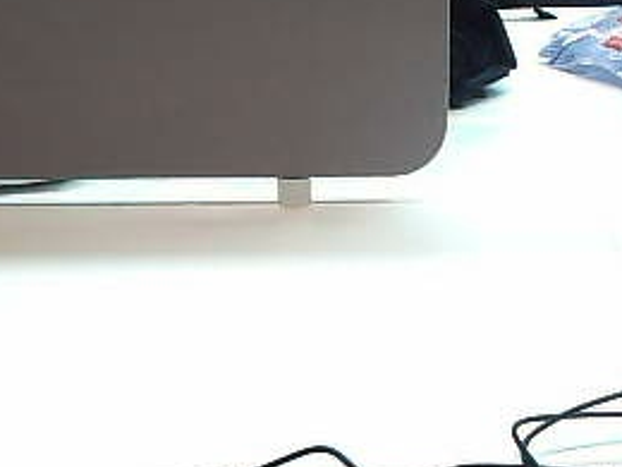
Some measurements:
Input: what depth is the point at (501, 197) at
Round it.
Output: Roughly 0.74m
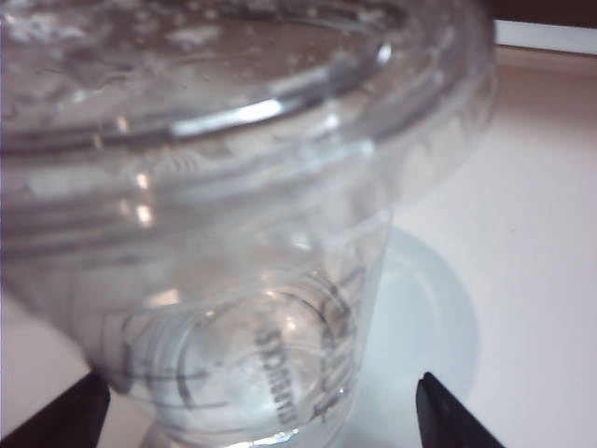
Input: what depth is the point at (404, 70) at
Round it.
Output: Roughly 0.30m
